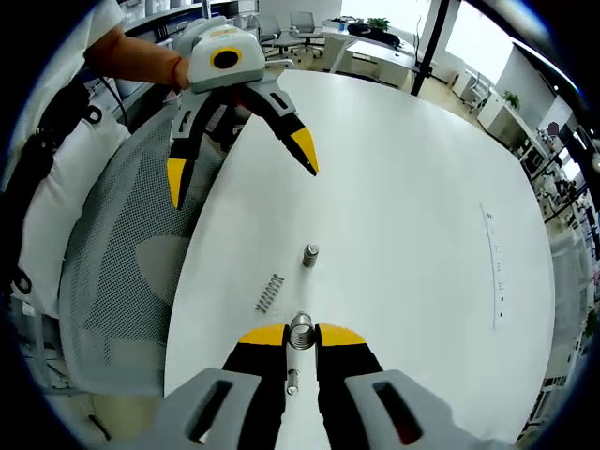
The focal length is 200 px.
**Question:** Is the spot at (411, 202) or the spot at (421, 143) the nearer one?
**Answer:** The spot at (411, 202)

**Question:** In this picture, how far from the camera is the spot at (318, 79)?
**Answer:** Approximately 0.488 metres

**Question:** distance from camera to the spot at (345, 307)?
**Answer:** Approximately 0.240 metres

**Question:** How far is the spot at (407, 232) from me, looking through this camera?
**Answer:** Approximately 0.286 metres

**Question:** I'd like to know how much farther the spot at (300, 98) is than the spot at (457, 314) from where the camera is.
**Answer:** Approximately 0.193 metres

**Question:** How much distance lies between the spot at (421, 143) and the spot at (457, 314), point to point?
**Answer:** Approximately 0.382 metres

